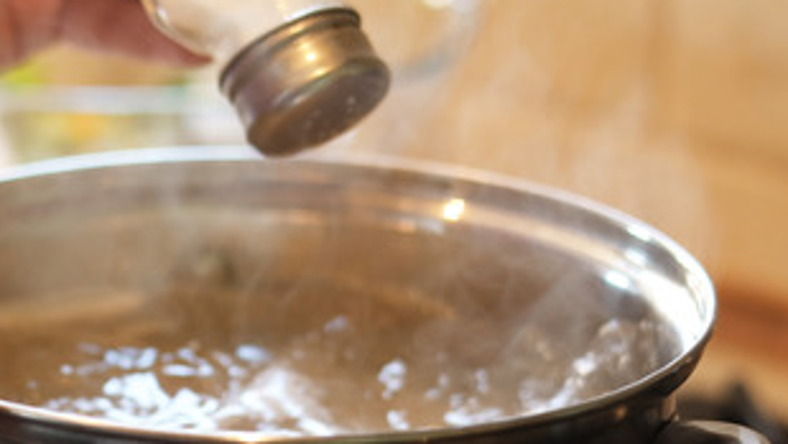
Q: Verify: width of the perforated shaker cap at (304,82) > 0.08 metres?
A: nope
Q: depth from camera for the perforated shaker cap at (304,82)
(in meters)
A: It's 0.792 metres away.
